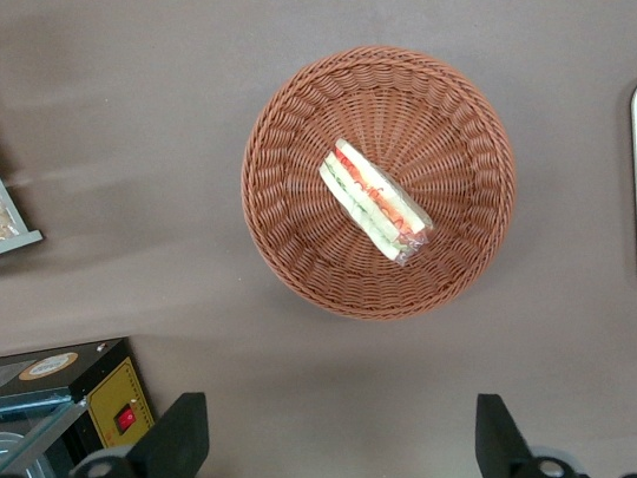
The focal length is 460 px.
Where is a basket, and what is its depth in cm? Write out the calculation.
Pixel: (283, 236)
Edge pixels: (241, 182), (514, 182)
Size in pixels = 514 - 241 = 273 px
Real size ≈ 29.0 cm
Distance from the camera = focal length × real size / size in pixels = 460 × 29.0 / 273 = 48.9 cm
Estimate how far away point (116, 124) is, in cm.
52.2
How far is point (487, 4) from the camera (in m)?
0.481
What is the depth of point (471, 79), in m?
0.503
